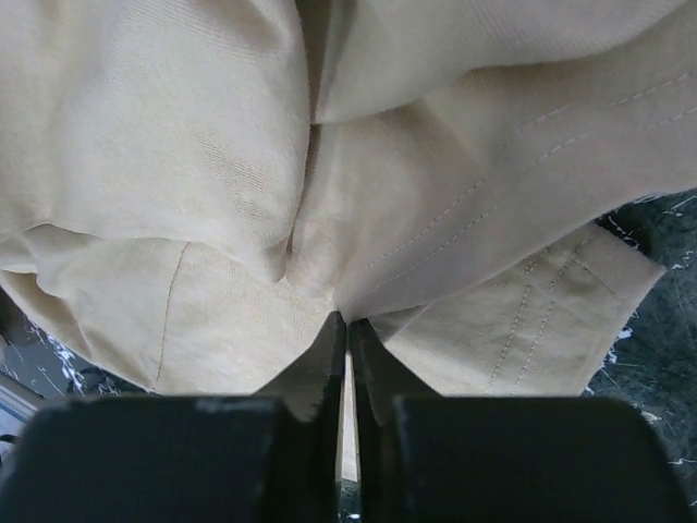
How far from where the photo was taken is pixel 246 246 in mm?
135

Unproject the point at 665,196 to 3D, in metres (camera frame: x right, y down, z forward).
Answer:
(0.069, -0.015, 0.093)

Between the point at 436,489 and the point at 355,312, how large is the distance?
0.336 feet

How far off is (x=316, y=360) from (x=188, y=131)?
6.9 cm

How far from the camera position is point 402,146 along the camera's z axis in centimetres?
10.6

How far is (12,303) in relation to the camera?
309 millimetres

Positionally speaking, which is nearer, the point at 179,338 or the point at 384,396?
the point at 384,396

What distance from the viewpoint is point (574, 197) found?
91 millimetres

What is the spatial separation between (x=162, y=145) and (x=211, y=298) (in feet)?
0.277

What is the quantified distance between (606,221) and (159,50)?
111mm

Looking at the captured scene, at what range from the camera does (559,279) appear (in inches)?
4.48

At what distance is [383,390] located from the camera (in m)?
0.082

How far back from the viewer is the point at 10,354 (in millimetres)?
381

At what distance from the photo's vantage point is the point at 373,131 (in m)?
0.108

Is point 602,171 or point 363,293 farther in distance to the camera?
point 363,293

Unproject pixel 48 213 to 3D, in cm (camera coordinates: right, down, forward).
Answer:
(-13.1, -2.3, 18.2)

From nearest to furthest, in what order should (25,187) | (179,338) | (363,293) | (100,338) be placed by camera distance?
(363,293) < (25,187) < (179,338) < (100,338)
